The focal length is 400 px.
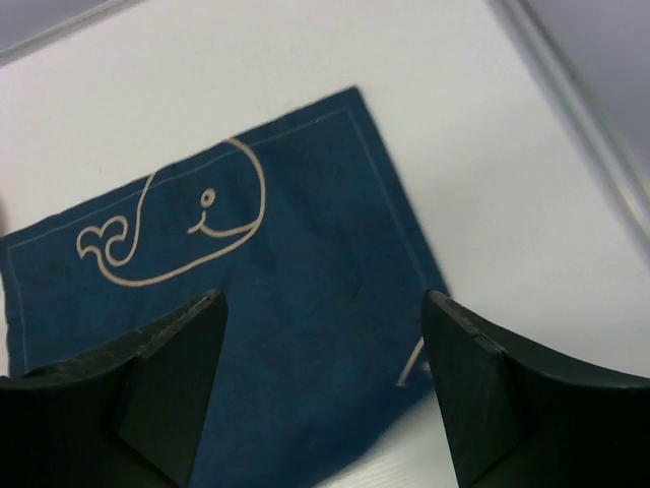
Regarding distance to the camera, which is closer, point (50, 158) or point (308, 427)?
point (308, 427)

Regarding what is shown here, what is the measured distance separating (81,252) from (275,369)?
258 mm

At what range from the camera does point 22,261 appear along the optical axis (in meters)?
0.453

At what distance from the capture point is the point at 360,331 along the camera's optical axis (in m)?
0.368

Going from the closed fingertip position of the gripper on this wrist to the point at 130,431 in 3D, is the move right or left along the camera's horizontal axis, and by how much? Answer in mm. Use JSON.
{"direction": "left", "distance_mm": 38}

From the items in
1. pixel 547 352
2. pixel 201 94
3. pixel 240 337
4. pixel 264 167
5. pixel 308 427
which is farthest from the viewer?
pixel 201 94

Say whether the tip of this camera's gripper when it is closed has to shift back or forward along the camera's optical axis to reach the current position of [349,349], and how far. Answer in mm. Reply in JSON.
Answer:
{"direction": "forward", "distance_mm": 217}

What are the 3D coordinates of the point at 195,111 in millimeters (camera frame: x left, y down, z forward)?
(145, -150, 458)

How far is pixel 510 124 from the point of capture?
39.3 centimetres

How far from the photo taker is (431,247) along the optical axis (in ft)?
1.241

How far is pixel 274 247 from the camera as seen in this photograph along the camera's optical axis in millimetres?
403

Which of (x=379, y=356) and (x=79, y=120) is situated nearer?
(x=379, y=356)

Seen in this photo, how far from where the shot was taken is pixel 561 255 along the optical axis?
0.356 m

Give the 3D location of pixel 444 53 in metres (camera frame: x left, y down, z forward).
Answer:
(-0.131, -0.202, 0.424)

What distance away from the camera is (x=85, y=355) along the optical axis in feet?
0.272

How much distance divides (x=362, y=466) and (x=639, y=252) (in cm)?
30.6

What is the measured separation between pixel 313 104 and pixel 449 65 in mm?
149

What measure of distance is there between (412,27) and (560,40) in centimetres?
15.8

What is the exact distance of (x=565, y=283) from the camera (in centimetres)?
35.0

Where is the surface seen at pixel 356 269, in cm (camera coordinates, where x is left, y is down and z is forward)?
(-3.4, 2.6, 38.3)

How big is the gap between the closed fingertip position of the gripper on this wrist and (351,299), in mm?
232

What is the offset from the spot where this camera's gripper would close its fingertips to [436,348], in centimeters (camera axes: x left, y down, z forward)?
(-3.6, 1.3, -2.2)

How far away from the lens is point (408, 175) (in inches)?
15.71

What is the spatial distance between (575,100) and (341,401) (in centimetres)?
37.2

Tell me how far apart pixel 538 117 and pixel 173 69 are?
414mm

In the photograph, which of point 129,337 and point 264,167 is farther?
point 264,167

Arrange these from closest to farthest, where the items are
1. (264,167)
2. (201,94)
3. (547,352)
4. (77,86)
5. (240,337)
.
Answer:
(547,352) → (240,337) → (264,167) → (201,94) → (77,86)
